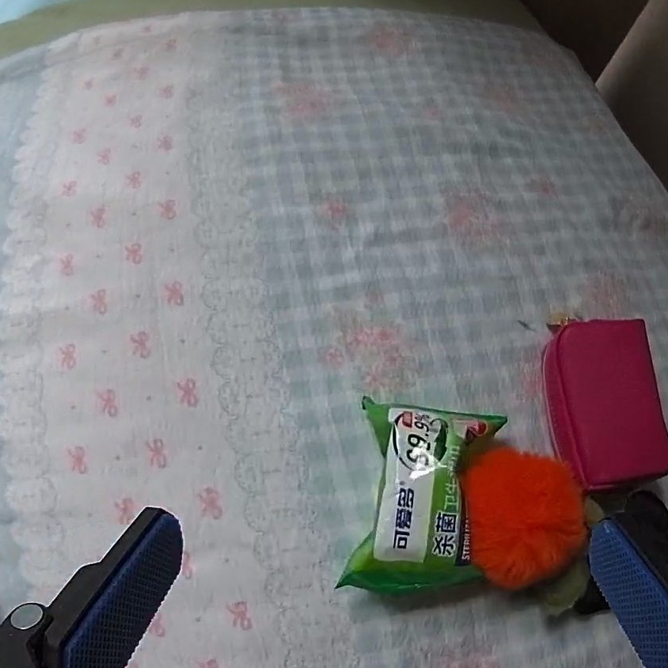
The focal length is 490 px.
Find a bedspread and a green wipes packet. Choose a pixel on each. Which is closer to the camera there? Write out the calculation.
Bedspread: pixel (126, 268), depth: about 26.2 cm
Green wipes packet: pixel (416, 547), depth: about 20.6 cm
Comparison: 20.6 < 26.2
Closer: green wipes packet
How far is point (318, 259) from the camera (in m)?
0.289
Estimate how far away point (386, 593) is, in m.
0.239
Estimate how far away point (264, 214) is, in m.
0.291
